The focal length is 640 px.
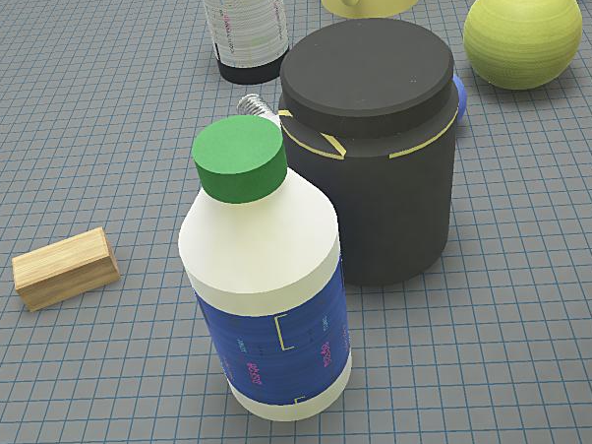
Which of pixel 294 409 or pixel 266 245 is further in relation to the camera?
pixel 294 409

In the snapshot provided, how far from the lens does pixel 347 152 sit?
263 mm

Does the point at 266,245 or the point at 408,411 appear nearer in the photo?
the point at 266,245

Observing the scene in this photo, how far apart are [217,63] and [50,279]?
220mm

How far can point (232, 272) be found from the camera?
21.7cm

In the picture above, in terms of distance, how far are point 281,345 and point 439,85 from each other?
0.396ft

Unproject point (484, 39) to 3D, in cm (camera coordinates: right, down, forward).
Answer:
(11.7, -11.3, 39.8)

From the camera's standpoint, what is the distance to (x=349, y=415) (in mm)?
283

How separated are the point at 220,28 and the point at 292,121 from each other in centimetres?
19.6

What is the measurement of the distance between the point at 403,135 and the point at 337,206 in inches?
1.80

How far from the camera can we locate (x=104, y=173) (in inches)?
16.57

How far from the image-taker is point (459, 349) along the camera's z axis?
0.299 meters

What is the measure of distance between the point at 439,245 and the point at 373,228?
0.162 feet

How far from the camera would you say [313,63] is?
0.911 ft

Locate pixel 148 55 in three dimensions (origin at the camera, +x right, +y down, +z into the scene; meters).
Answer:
(-0.119, -0.135, 0.519)

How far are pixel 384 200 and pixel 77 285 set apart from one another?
17.6cm

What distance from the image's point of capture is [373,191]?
0.903 ft

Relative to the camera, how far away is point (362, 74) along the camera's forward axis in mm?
268

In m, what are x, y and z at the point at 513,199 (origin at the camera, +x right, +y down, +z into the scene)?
(0.124, -0.013, 0.362)

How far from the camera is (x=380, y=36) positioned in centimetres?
28.6
